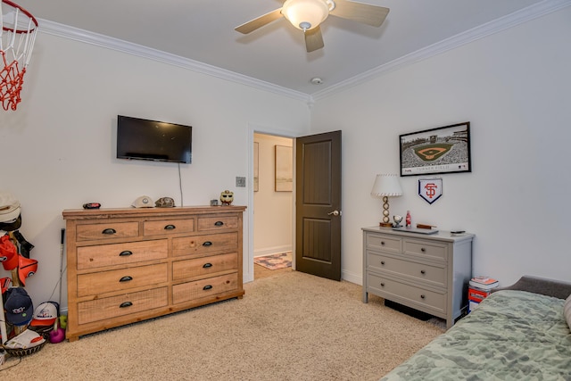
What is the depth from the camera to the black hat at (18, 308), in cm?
217.8
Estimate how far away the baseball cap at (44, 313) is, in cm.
234.4
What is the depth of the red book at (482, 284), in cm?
247.6
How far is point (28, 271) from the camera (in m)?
2.336
